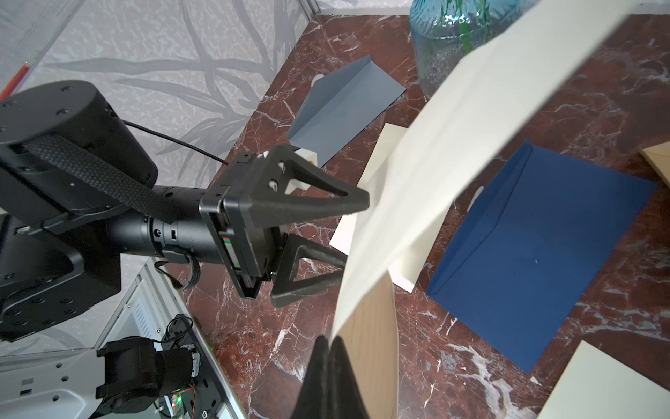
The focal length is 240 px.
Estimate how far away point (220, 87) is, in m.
0.57
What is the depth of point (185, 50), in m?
0.50
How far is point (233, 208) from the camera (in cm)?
13.4
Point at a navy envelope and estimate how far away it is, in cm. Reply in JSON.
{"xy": [550, 217], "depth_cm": 26.8}
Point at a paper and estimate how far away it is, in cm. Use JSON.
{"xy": [347, 98], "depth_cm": 46.4}
